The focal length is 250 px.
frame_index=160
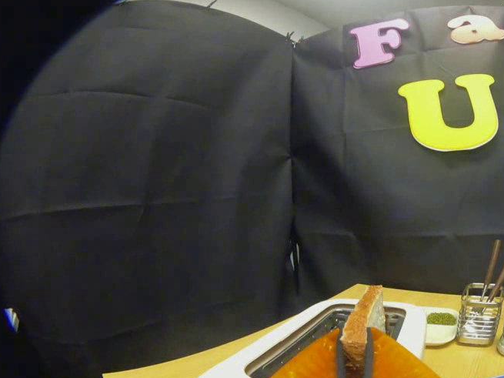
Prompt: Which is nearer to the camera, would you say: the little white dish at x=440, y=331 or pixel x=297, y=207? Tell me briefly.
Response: The little white dish at x=440, y=331 is nearer.

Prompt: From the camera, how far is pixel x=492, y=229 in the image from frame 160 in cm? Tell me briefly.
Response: 38.2 centimeters or so.

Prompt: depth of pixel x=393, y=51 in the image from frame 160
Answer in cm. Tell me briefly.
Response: Maybe 67.5 centimeters.

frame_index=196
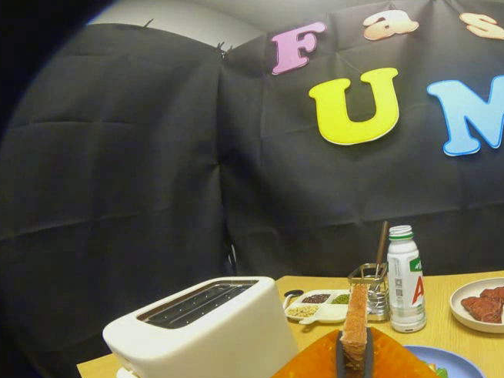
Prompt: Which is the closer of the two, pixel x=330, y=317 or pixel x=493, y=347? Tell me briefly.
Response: Pixel x=493, y=347, I think.

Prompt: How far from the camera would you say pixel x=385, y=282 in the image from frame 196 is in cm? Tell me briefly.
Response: 35.3 centimeters from the camera.

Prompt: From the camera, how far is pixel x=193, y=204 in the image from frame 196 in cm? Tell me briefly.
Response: Roughly 90.4 centimeters.

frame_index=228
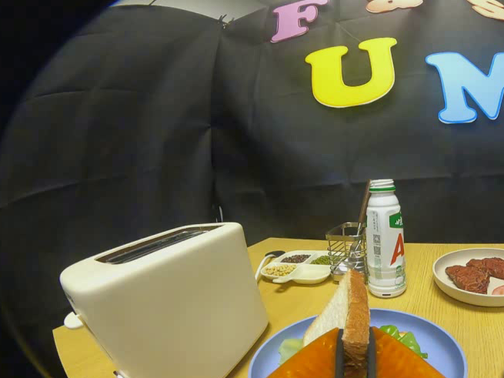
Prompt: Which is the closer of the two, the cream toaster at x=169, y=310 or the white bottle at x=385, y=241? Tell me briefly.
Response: It looks like the cream toaster is nearer.

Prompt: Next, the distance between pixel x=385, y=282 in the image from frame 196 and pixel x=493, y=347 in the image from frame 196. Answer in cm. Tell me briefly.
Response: It's about 23.6 centimeters.

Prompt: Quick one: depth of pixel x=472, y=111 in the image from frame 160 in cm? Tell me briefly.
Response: 45.7 centimeters from the camera.

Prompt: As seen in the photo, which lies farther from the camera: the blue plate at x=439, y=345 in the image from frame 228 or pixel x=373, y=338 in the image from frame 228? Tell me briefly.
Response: The more distant is the blue plate at x=439, y=345 in the image from frame 228.

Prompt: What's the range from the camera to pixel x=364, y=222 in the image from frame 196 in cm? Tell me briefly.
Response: Close to 64.9 centimeters.

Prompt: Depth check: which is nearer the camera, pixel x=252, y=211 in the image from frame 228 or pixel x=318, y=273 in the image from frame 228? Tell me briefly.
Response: Pixel x=318, y=273 in the image from frame 228.

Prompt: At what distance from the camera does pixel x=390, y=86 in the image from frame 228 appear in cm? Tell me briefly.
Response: Its depth is about 58.7 centimeters.

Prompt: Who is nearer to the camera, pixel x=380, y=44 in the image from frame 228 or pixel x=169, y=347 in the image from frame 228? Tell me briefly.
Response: Closer: pixel x=169, y=347 in the image from frame 228

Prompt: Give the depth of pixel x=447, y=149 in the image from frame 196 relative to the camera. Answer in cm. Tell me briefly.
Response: About 51.1 centimeters.

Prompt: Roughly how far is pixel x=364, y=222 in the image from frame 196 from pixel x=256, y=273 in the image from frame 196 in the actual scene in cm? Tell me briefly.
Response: I get 47.0 centimeters.

